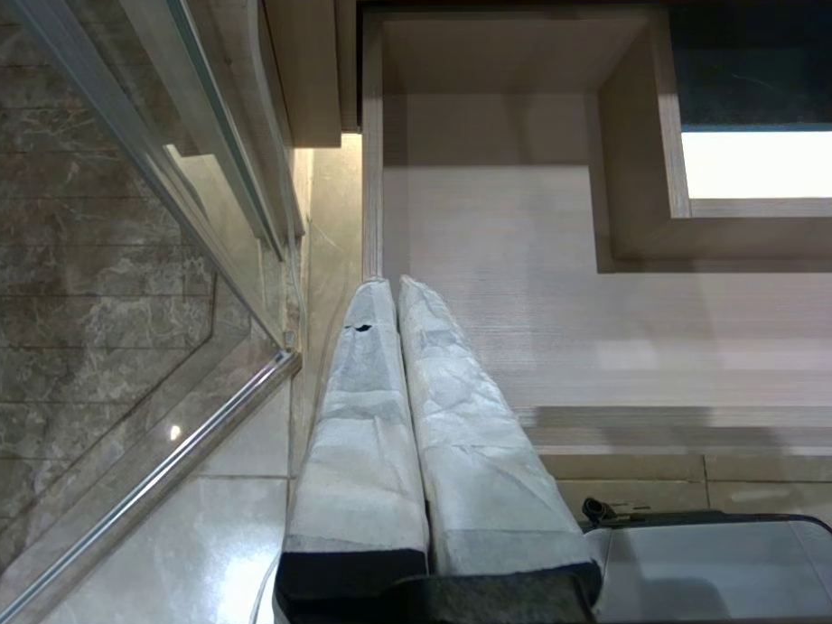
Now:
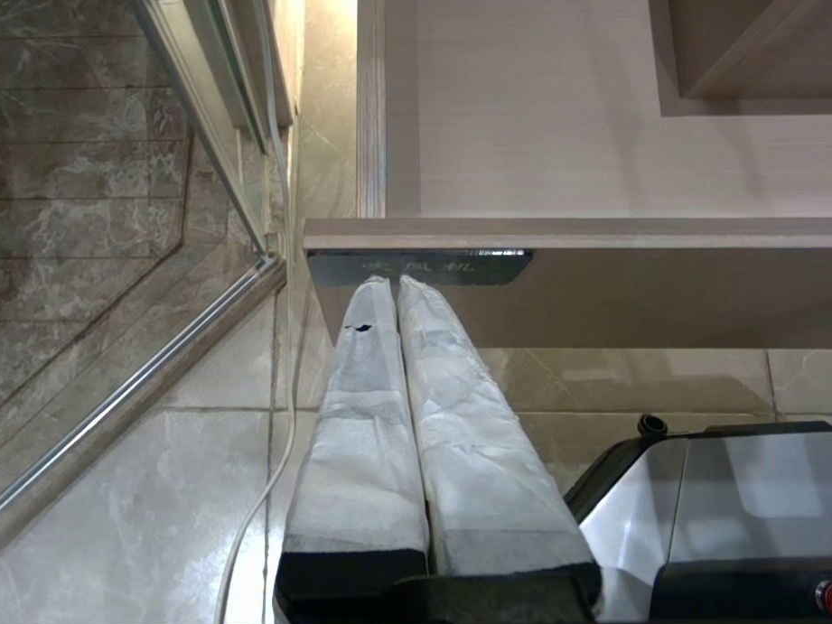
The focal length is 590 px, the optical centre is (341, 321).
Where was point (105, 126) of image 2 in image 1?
[144, 232]
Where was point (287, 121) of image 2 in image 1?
[300, 231]
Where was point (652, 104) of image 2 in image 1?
[591, 263]
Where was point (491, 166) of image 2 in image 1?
[465, 314]
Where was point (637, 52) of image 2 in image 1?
[580, 220]
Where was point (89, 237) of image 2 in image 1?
[134, 329]
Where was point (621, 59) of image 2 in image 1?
[568, 226]
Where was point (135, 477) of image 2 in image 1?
[176, 534]
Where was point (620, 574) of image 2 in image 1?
out of view
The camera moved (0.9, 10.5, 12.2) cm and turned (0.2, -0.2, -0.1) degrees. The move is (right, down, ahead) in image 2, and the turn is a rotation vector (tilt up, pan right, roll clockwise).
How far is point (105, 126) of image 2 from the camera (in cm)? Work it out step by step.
Same point in image 1: (144, 232)
Lens distortion: small
With the camera's turn undone = (144, 232) rotated by (-0.2, 0.2, 0.1) degrees = (147, 234)
Parallax in y = 234 - 126 = 108 px
Pixels from centre = 234 - 321 = -87 px
Depth = (focal length * move down - pixels from centre * move ahead) / parallax = (590 * 10.5 - (-87) * 12.2) / 108 = (6195 - (-1061.4)) / 108 = 7256.4 / 108 = 67.2 cm
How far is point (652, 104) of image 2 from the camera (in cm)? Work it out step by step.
Same point in image 1: (591, 263)
Lens distortion: small
With the camera's turn undone = (591, 263) rotated by (-0.2, 0.2, 0.1) degrees = (593, 265)
Parallax in y = 265 - 104 = 161 px
Pixels from centre = 265 - 321 = -56 px
Depth = (focal length * move down - pixels from centre * move ahead) / parallax = (590 * 10.5 - (-56) * 12.2) / 161 = (6195 - (-683.2)) / 161 = 6878.2 / 161 = 42.7 cm
